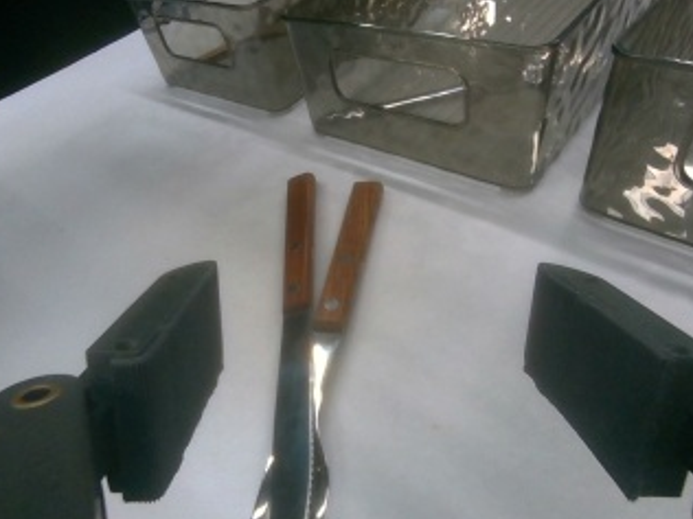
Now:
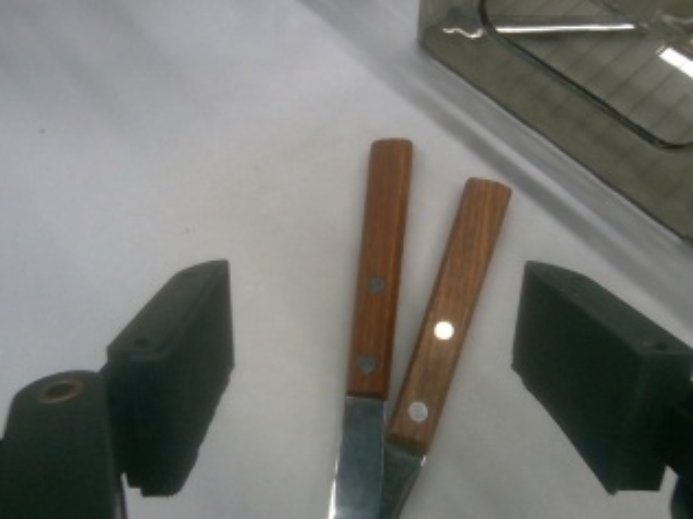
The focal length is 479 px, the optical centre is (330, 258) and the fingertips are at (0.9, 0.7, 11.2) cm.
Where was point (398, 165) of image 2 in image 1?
[304, 185]
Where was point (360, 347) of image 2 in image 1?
[289, 283]
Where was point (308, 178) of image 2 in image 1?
[248, 213]
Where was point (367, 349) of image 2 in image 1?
[294, 280]
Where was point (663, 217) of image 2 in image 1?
[487, 177]
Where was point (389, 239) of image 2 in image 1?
[302, 223]
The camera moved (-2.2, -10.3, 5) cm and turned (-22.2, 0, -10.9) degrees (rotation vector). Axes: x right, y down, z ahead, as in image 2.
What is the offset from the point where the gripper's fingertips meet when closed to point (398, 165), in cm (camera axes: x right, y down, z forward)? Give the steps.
Same point in image 1: (304, 185)
Lens distortion: small
With the camera's turn undone = (304, 185) rotated by (22.2, 0, 10.9) degrees = (336, -32)
Disparity in y = -32 - 165 = -197 px
Pixels from centre = -32 - 258 = -290 px
Depth = (focal length * move down - pixels from centre * move ahead) / disparity = (479 * (-10.3) - (-290) * 5) / (-197) = (-4933.7 - (-1450)) / (-197) = -3483.7 / (-197) = 17.7 cm
Right of the camera = (x - centre x) * depth / focal length = (398 - 330) * 17.7 / 479 = 2.5 cm
Down from the camera = (y - centre y) * depth / focal length = (165 - 258) * 17.7 / 479 = -3.4 cm
From the fingertips = (right, down, depth) - fingertips = (2.5, -3.4, 17.7) - (0.9, 0.7, 11.2) = (1.6, -4.1, 6.5) cm
Would closing now pinch that exact spot? no
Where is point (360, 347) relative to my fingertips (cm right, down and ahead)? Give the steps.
Same point in image 1: (289, 283)
Lens distortion: small
With the camera's turn undone = (289, 283) rotated by (22.2, 0, 10.9) degrees = (301, 83)
Disparity in y = 83 - 347 = -264 px
Pixels from centre = 83 - 258 = -175 px
Depth = (focal length * move down - pixels from centre * move ahead) / disparity = (479 * (-10.3) - (-175) * 5) / (-264) = (-4933.7 - (-875)) / (-264) = -4058.7 / (-264) = 15.4 cm
Right of the camera = (x - centre x) * depth / focal length = (360 - 330) * 15.4 / 479 = 1.0 cm
Down from the camera = (y - centre y) * depth / focal length = (347 - 258) * 15.4 / 479 = 2.9 cm
From the fingertips = (right, down, depth) - fingertips = (1.0, 2.9, 15.4) - (0.9, 0.7, 11.2) = (0.1, 2.2, 4.2) cm
Would closing now pinch that exact spot? no
